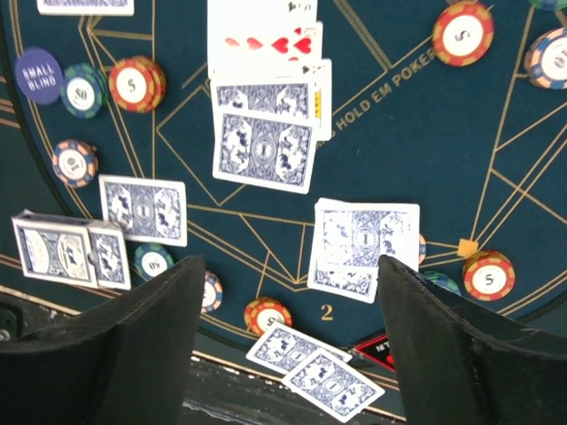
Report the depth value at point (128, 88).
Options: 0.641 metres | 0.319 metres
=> 0.319 metres
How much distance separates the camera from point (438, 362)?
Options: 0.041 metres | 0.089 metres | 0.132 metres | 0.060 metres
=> 0.089 metres
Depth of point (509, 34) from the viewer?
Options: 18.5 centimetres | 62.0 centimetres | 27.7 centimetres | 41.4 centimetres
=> 27.7 centimetres
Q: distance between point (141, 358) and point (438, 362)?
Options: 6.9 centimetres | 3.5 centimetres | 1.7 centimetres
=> 6.9 centimetres
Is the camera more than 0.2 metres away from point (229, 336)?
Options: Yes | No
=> Yes
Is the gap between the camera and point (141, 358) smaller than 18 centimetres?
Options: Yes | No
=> Yes
